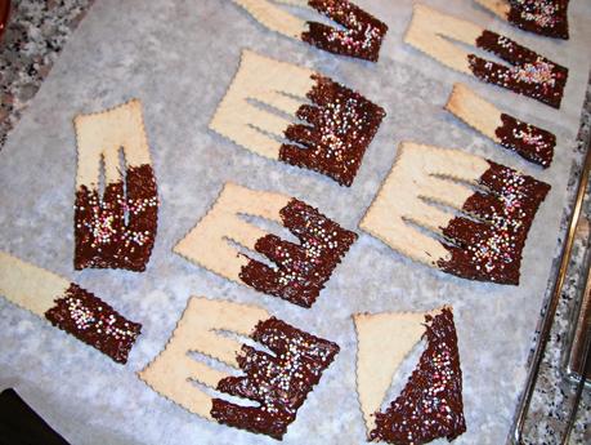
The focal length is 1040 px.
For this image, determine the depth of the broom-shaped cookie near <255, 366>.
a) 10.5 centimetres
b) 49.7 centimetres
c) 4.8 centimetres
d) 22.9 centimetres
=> b
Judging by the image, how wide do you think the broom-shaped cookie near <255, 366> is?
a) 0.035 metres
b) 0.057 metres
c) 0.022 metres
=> b
